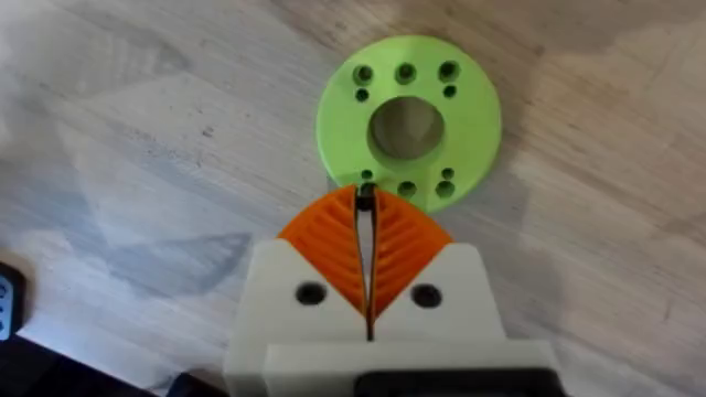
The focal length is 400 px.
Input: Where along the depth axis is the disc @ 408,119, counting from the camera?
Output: 0.210 metres
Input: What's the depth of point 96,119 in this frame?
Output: 0.238 metres
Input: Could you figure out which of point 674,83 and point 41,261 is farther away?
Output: point 41,261
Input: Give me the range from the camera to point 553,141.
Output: 0.206 metres
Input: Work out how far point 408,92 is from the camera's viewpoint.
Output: 0.186 metres
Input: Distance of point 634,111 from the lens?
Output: 0.195 metres
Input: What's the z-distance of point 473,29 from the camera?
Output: 0.189 metres
